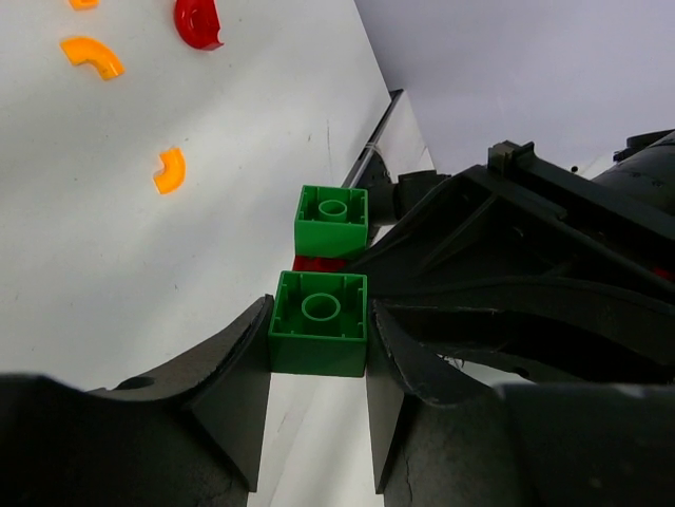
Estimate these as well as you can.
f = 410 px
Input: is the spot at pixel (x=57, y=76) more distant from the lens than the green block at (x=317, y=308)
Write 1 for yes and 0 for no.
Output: 1
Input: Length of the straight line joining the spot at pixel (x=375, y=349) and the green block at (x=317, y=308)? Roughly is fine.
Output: approximately 4 cm
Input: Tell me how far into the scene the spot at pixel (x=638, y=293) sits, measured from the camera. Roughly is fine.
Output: approximately 12 cm
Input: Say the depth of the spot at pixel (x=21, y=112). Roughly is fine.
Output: approximately 27 cm
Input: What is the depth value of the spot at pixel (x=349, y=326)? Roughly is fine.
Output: approximately 14 cm
